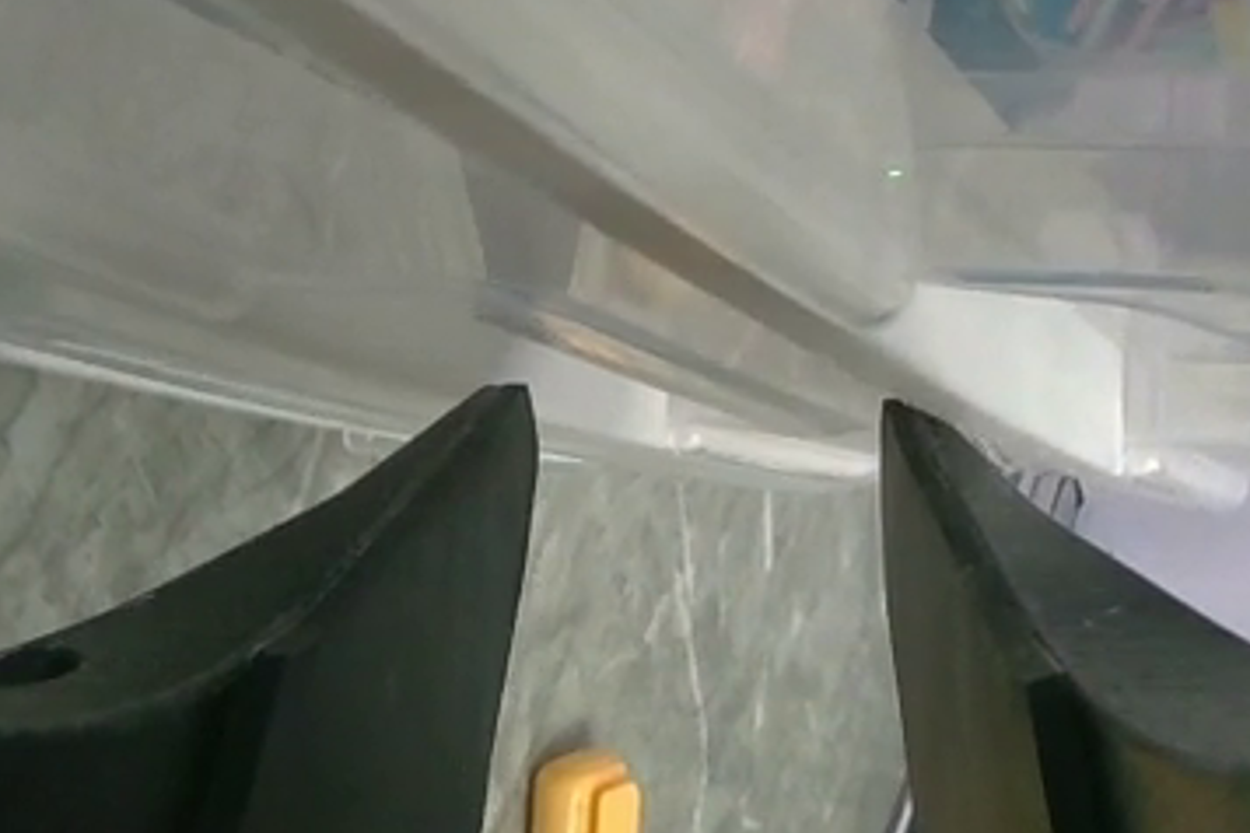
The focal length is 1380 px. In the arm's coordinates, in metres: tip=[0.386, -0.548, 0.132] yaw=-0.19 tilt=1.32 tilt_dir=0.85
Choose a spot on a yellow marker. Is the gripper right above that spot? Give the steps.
Yellow marker: at (579, 796)
Spot straight below the gripper: (76, 412)
Offset right in the image ≈ 0.117 m
Offset up in the image ≈ -0.080 m
Image right, in the arm's axes = (cos(yaw), sin(yaw)) = (cos(-0.19), sin(-0.19)) = (0.982, -0.189)
Image up, in the arm's axes = (-sin(yaw), cos(yaw)) = (0.189, 0.982)
Move = offset right · image right + offset up · image up = 0.117 · (0.982, -0.189) + (-0.080) · (0.189, 0.982) = (0.100, -0.101) m
Target = tip + move = (0.386, -0.548) + (0.100, -0.101) = (0.486, -0.649) m
Length of the move = √(0.100² + (-0.101)²) = 0.142 m
Lined up (within 0.02 m)? 0.142 ≥ 0.02, so no
